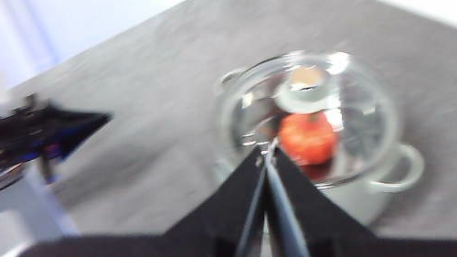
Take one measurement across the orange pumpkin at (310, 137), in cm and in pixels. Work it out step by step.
Actual span ≈ 7.6 cm
Edges: (280, 140), (336, 136)
Span in pixels = √((336 − 280)² + (140 − 136)²) = 56 px
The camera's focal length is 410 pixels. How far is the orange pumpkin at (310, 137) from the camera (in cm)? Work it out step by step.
Distance = focal length × actual span / span in pixels = 410 × 7.6 / 56 = 55.6 cm
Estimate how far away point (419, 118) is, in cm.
68.0
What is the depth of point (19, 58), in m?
1.484
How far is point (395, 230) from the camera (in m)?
0.541
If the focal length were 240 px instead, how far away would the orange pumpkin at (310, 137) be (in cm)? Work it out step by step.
Distance = focal length × actual span / span in pixels = 240 × 7.6 / 56 = 32.6 cm
